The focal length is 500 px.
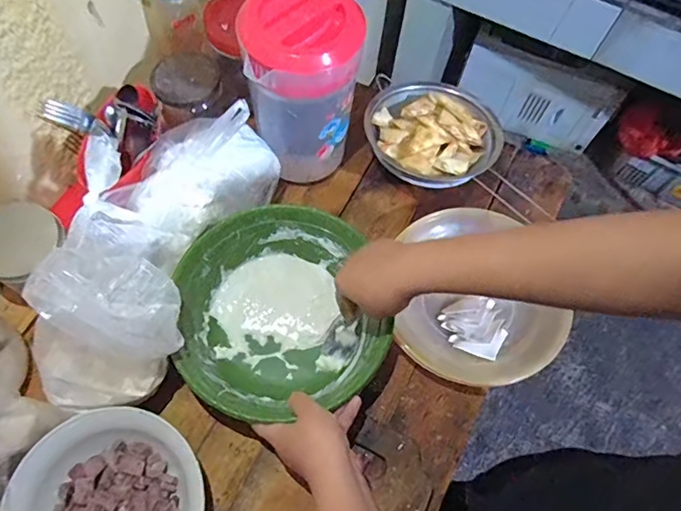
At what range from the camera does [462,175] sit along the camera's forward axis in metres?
0.624

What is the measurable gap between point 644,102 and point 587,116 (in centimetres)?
14.6

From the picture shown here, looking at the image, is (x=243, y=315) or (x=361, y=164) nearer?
(x=243, y=315)

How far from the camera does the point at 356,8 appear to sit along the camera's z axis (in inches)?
20.73

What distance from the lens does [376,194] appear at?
2.280 feet

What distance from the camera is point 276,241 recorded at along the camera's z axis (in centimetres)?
62.4

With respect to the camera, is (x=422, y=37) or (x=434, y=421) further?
(x=422, y=37)

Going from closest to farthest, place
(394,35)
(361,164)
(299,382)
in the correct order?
(299,382) < (361,164) < (394,35)

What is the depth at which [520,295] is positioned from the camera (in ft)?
1.310

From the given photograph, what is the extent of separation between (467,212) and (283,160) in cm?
24.2

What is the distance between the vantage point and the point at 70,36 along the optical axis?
57.9 centimetres

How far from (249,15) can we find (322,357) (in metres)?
0.373

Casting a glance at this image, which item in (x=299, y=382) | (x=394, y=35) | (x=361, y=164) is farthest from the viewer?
(x=394, y=35)

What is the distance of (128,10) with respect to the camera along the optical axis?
638mm

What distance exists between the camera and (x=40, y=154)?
0.615m

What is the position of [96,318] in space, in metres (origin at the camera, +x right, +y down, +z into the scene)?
(-0.207, 0.053, 0.417)

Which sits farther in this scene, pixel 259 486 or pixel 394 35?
pixel 394 35

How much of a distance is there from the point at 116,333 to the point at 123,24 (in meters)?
0.431

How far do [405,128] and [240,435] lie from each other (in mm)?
427

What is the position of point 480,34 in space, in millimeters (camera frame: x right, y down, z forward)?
(393, -625, 1453)

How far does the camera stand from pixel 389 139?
0.655m

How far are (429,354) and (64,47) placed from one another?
1.809 feet

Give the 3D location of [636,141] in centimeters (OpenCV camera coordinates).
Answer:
(88.8, -34.2, 156.0)
